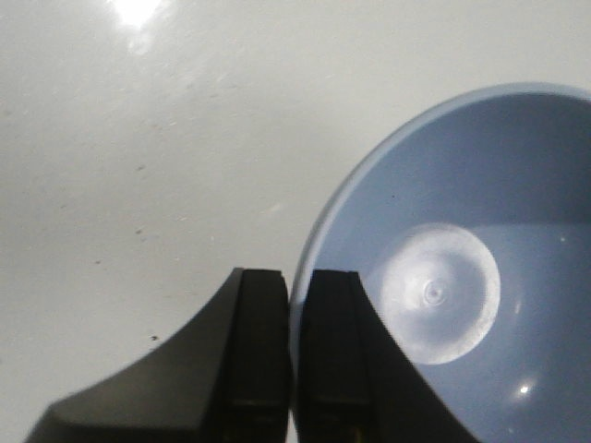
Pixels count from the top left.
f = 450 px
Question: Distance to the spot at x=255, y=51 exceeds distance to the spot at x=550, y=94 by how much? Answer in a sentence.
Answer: The distance from the camera to the spot at x=255, y=51 exceeds that to the spot at x=550, y=94 by 12.5 centimeters.

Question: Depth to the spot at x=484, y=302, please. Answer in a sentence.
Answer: From where the picture was taken, the spot at x=484, y=302 is about 16.9 centimeters away.

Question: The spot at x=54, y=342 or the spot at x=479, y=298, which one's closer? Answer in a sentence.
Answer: Weighing the spot at x=479, y=298 against the spot at x=54, y=342 for camera distance, the nearer is the spot at x=479, y=298.

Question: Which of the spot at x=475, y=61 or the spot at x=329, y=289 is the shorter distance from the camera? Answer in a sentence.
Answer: Measured from the camera, the closer of the spot at x=475, y=61 and the spot at x=329, y=289 is the spot at x=329, y=289.

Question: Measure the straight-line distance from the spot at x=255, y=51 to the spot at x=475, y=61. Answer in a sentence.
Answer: A straight line from the spot at x=255, y=51 to the spot at x=475, y=61 would be 13.3 centimeters long.

